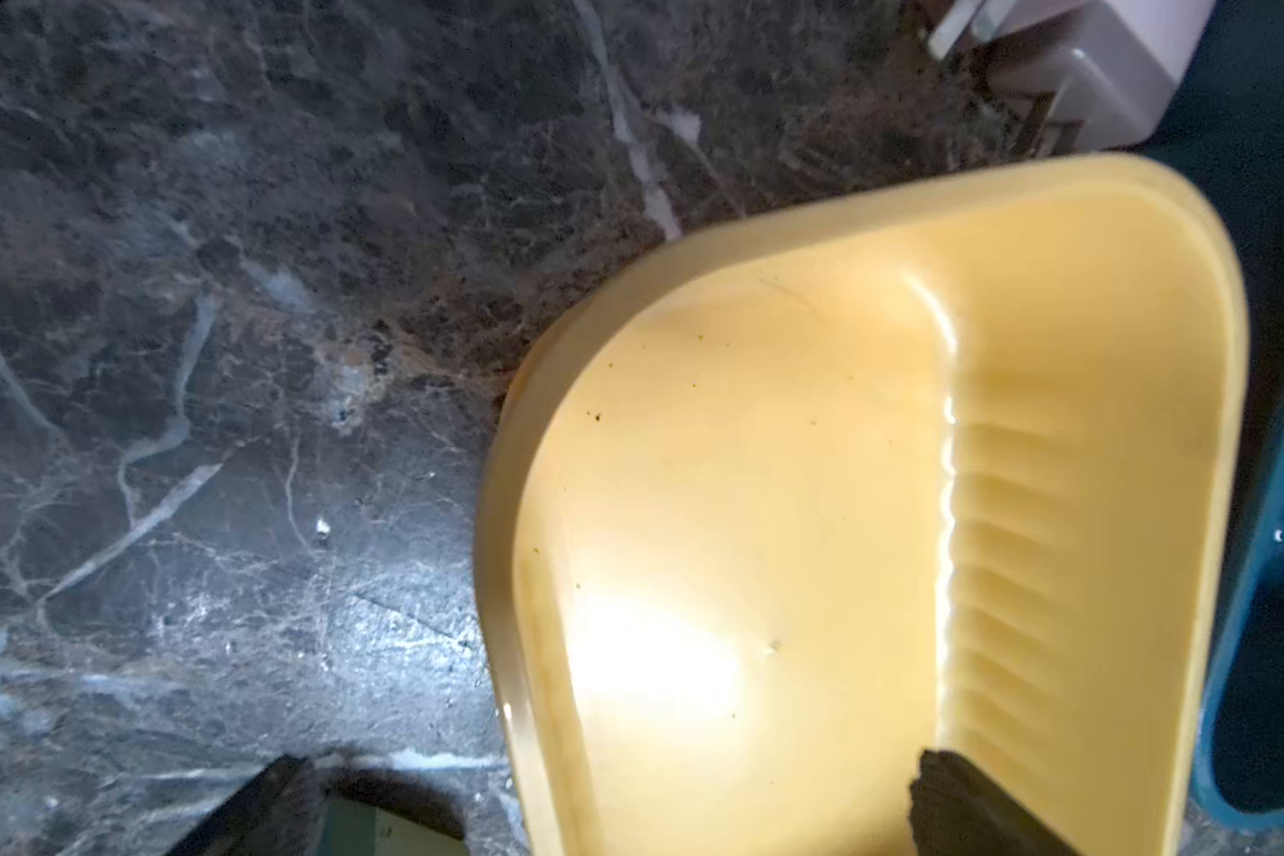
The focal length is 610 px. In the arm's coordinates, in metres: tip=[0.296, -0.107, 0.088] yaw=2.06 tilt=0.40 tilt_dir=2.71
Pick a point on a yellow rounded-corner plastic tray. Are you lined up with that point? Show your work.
Yellow rounded-corner plastic tray: at (865, 453)
Where the gripper would land: (524, 582)
Gap right in the picture ≈ 0.104 m
Gap up in the picture ≈ 0.024 m
Picture right, in the arm's axes = (cos(yaw), sin(yaw)) = (cos(2.06), sin(2.06)) = (-0.470, 0.883)
Picture up, in the arm's axes = (-sin(yaw), cos(yaw)) = (-0.883, -0.470)
Move = gap right * picture right + gap up * picture up = 0.104 * (-0.470, 0.883) + 0.024 * (-0.883, -0.470) = (-0.070, 0.081) m
New position = tip + move = (0.296, -0.107) + (-0.070, 0.081) = (0.226, -0.026) m
Length of the move = sqrt((-0.070)^2 + 0.081^2) = 0.107 m
Lined up (within 0.02 m)? 0.107 >= 0.02, so no
